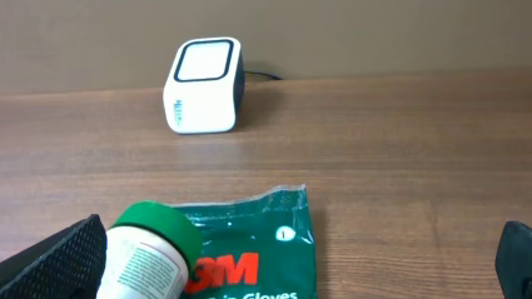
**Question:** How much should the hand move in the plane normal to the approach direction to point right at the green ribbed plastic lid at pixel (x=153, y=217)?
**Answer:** 10.4 cm left and 12.6 cm down.

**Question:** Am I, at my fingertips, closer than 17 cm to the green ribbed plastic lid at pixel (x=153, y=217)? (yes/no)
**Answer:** No.

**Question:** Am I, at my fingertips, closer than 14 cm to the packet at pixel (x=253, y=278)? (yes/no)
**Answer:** No.

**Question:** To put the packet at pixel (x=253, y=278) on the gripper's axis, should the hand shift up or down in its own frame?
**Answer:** Down.

